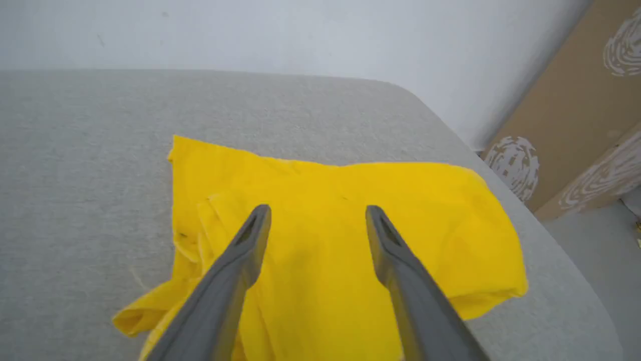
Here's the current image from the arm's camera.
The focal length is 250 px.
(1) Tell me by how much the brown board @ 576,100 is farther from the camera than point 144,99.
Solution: 0.247 meters.
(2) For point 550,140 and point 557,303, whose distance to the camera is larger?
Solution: Point 550,140.
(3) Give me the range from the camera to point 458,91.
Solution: 0.613 meters.
